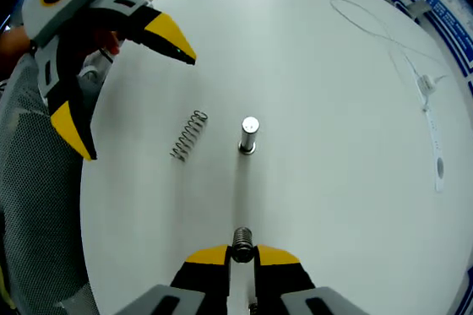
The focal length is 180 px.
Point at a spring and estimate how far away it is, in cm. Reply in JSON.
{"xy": [192, 130], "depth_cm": 17.8}
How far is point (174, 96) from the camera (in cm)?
18.5
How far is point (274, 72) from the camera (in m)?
0.194
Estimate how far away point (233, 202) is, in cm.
16.7
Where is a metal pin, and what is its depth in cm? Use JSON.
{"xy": [250, 124], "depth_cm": 11.8}
